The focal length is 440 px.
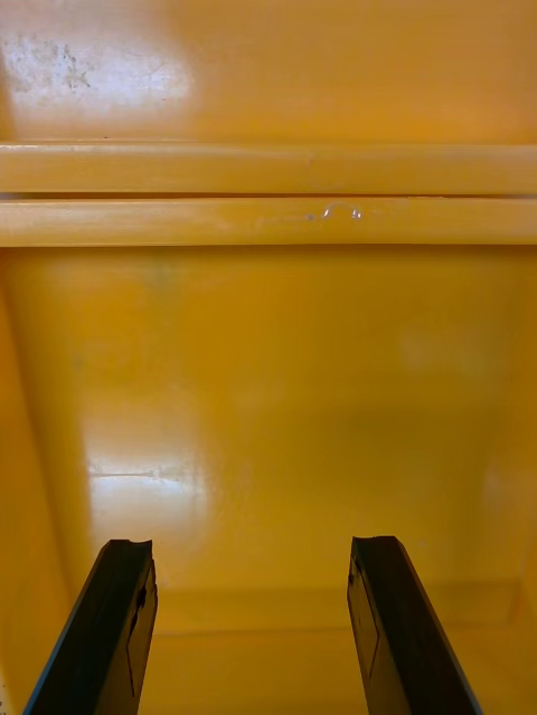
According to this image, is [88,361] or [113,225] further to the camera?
[88,361]

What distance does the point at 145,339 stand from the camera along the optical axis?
0.23 m

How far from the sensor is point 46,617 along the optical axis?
0.26 m

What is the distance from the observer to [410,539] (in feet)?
0.90

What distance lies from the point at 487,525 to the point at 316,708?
0.511 ft

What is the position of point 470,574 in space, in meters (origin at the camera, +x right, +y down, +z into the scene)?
(0.141, 0.151, 0.288)

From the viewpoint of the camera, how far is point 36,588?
246 millimetres

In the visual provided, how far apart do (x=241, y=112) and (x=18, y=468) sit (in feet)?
0.68

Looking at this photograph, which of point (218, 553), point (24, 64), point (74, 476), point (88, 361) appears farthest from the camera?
point (218, 553)

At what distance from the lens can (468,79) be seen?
0.614 ft

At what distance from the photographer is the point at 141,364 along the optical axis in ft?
0.75

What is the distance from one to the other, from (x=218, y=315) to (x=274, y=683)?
241 mm

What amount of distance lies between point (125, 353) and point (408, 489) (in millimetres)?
182

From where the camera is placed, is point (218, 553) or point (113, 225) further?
point (218, 553)

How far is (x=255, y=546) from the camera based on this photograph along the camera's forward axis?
27.4cm

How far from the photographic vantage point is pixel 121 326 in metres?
0.22

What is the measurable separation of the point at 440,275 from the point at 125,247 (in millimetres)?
151

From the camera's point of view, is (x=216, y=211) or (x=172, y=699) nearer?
(x=216, y=211)

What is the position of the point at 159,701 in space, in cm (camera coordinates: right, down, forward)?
(-6.2, 22.3, 27.2)

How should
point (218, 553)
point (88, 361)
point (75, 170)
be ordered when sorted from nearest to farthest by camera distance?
1. point (75, 170)
2. point (88, 361)
3. point (218, 553)

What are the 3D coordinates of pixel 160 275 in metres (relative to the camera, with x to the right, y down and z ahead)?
(-0.047, -0.035, 0.214)

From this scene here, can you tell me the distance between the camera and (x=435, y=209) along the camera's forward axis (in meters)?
0.14

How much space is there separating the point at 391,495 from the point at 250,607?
12.4 cm
